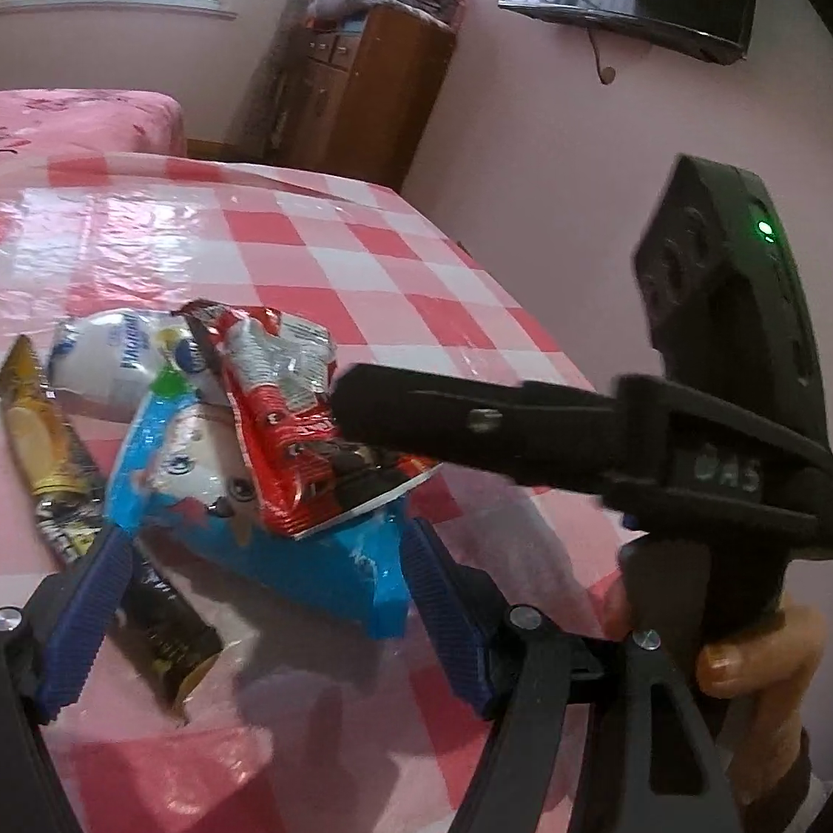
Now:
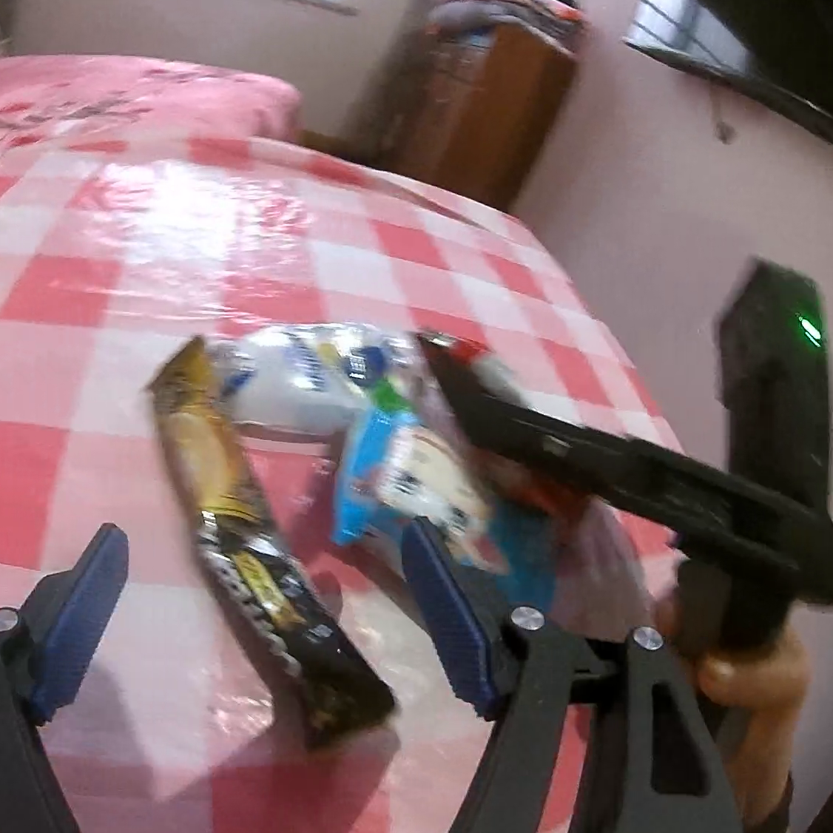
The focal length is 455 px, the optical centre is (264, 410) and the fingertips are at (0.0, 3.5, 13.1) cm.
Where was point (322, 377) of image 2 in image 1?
[138, 356]
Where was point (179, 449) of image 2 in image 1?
[15, 440]
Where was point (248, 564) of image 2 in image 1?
[80, 532]
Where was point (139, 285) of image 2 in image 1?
out of view
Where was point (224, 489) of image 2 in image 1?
[52, 467]
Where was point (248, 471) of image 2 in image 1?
[77, 449]
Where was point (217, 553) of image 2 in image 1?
[52, 526]
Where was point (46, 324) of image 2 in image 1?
out of view
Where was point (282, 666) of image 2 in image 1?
[113, 625]
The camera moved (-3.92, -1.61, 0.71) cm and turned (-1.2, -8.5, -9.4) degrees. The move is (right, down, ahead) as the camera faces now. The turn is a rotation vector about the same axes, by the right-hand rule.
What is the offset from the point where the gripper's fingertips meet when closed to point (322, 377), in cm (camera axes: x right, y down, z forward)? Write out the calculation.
Match in image 1: (138, 356)
Lens distortion: small
Without the rotation = (138, 356) rotated by (1.2, 8.5, 9.4) degrees = (219, 334)
Disparity in x = 219 − 322 = -103 px
Pixels from centre = 219 − 264 = -45 px
Depth = (focal length × move right − pixels from centre × move ahead) / disparity = (455 × (-3.92) − (-45) × 0.71) / (-103) = (-1783.6 − (-31.95)) / (-103) = -1751.65 / (-103) = 17.0 cm
Right of the camera = (x − centre x) × depth / focal length = (322 − 264) × 17.0 / 455 = 2.2 cm
Down from the camera = (y − centre y) × depth / focal length = (377 − 410) × 17.0 / 455 = -1.2 cm
Offset = (right, down, depth) − fingertips = (2.2, -1.2, 17.0) − (0.0, 3.5, 13.1) = (2.2, -4.7, 3.9) cm
Between the fingers? no
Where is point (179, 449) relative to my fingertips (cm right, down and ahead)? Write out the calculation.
Match in image 1: (15, 440)
Lens distortion: too large to triangulate
Depth ≈ 15.4 cm
Right of the camera = (x − centre x) × depth / focal length = (179 − 264) × 15.4 / 455 = -2.9 cm
Down from the camera = (y − centre y) × depth / focal length = (449 − 410) × 15.4 / 455 = 1.3 cm
Offset = (right, down, depth) − fingertips = (-2.9, 1.3, 15.4) − (0.0, 3.5, 13.1) = (-2.9, -2.2, 2.3) cm
Between the fingers? no
